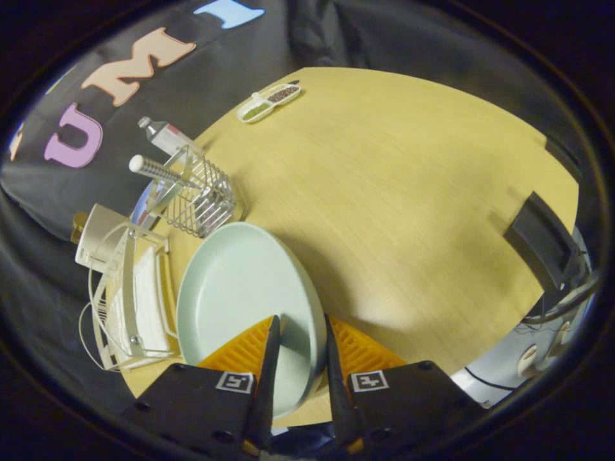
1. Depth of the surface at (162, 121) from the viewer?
Depth: 32.0 cm.
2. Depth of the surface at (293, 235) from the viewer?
Depth: 20.5 cm.
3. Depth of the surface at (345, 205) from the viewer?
Depth: 19.7 cm.
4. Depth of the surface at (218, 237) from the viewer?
Depth: 19.9 cm.
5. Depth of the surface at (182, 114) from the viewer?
Depth: 54.5 cm.
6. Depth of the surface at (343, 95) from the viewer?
Depth: 32.0 cm.
